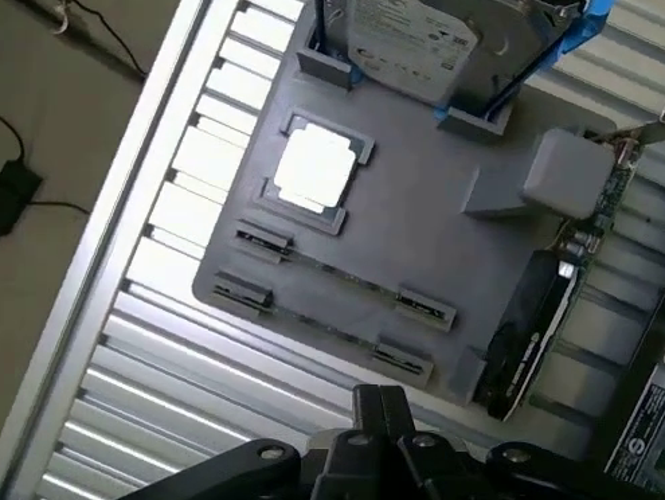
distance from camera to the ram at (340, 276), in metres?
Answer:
0.336 m
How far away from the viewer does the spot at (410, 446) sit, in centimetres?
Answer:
10.8 cm
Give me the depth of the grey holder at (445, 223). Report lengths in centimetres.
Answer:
33.5 cm
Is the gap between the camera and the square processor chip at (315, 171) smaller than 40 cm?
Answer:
yes
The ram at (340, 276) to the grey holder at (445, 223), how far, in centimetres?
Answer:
7.4 cm
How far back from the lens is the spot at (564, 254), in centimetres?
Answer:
27.5 cm
